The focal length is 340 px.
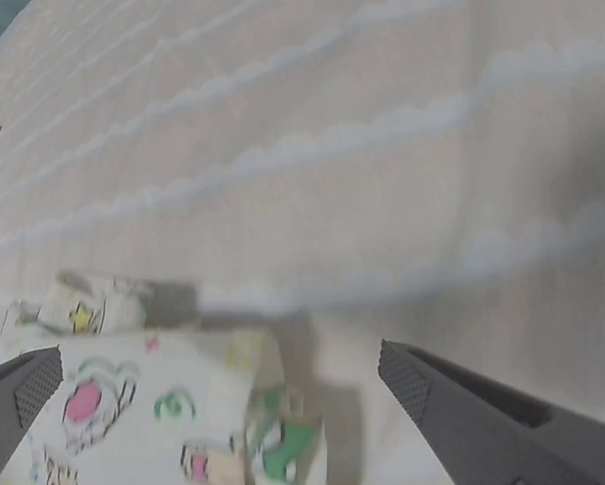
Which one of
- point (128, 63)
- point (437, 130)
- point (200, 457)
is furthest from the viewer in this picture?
point (128, 63)

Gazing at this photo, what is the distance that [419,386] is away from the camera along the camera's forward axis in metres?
0.085

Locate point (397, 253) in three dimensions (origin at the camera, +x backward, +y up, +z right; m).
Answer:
(-0.157, -0.005, 0.043)

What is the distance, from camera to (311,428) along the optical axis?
125 millimetres

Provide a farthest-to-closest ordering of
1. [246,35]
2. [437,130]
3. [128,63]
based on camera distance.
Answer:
[128,63], [246,35], [437,130]

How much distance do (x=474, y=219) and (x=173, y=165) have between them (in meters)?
0.188

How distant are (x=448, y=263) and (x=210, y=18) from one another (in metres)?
0.268

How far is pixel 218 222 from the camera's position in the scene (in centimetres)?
19.7

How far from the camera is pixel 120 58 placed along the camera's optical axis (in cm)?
30.2

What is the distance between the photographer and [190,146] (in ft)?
0.724

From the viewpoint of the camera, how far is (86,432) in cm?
14.1

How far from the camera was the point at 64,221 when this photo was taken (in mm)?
266

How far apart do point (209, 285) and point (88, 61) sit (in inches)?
14.62

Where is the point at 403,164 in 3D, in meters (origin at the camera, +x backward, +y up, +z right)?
(-0.163, 0.036, 0.050)

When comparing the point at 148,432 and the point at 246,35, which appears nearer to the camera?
the point at 148,432

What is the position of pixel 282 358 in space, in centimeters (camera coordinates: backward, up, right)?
(-16.5, -5.7, -0.8)

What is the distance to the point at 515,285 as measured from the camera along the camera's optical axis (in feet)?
0.435

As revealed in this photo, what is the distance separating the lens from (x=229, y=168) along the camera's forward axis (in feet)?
0.665

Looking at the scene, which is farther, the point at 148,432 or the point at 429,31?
the point at 429,31

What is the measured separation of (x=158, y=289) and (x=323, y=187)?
12.0cm

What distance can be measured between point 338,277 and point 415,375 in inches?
3.20

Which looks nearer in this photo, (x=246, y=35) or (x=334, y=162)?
(x=334, y=162)

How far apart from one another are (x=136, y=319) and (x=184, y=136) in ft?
0.446
